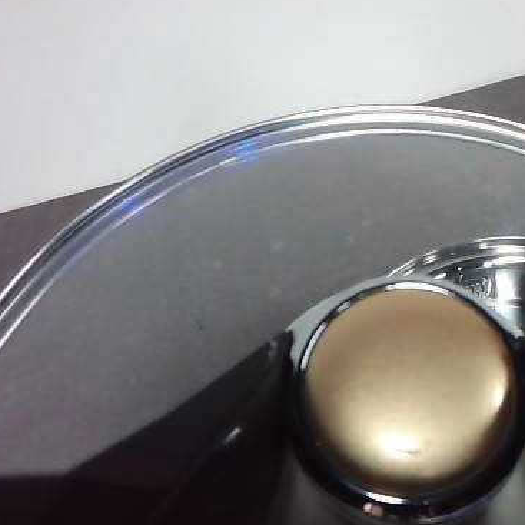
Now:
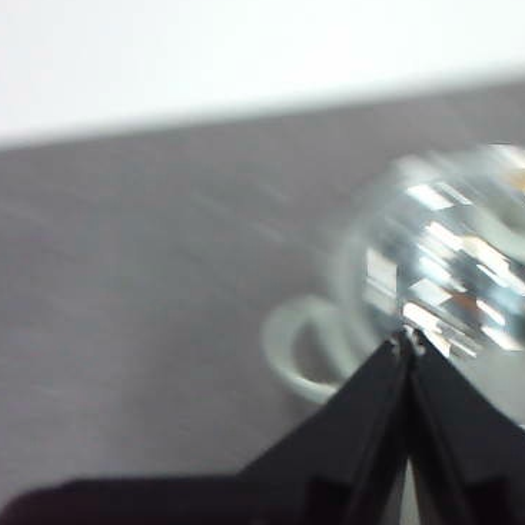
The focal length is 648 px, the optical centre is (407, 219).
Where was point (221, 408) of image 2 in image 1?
hidden
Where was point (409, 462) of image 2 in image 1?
on the gripper
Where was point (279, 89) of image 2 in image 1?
hidden
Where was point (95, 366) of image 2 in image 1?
hidden
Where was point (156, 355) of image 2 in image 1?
hidden
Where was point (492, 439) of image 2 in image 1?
on the gripper
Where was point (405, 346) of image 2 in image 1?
on the gripper
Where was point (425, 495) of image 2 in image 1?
on the gripper
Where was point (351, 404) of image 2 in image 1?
on the gripper
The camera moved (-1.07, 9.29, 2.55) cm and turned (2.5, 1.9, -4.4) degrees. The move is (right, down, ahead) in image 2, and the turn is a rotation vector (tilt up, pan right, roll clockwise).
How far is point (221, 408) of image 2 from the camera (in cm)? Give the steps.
Same point in image 1: hidden, so can't triangulate
Depth by eye ≈ 44.9 cm
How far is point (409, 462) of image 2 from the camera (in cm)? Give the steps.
Same point in image 1: it moves with the camera, so can't triangulate
Depth by eye ≈ 11.8 cm
